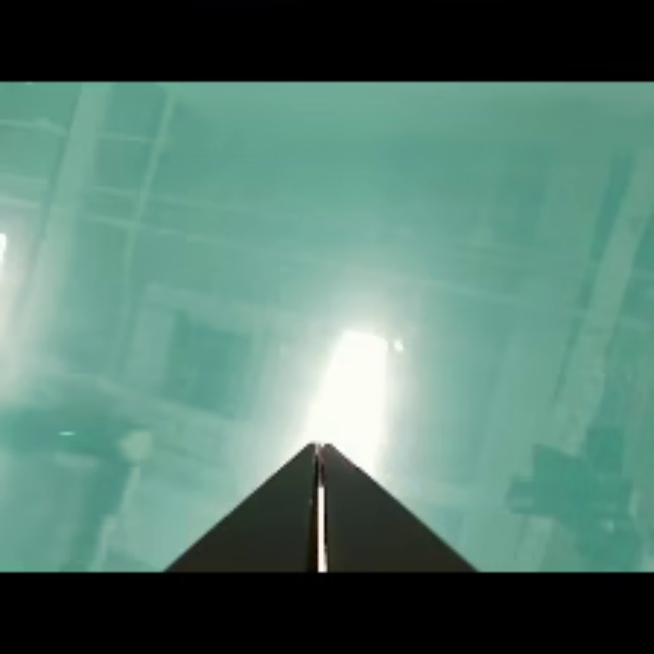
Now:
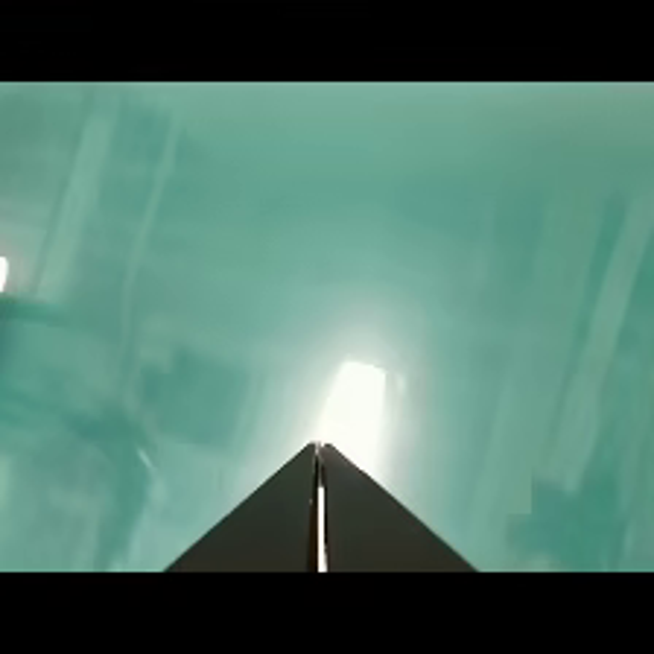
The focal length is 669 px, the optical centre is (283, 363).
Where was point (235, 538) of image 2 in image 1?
on the gripper
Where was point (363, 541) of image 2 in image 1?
on the gripper
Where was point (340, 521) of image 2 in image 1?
on the gripper
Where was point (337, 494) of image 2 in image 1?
on the gripper
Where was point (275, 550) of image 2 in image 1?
on the gripper
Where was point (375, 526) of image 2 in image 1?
on the gripper
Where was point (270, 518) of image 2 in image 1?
on the gripper
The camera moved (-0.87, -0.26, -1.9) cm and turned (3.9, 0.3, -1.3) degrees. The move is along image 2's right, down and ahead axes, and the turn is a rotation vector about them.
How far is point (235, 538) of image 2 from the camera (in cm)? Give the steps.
Same point in image 1: it moves with the camera, so can't triangulate
Depth by eye ≈ 11.5 cm
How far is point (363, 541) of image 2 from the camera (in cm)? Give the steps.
Same point in image 1: it moves with the camera, so can't triangulate
Depth by eye ≈ 11.3 cm
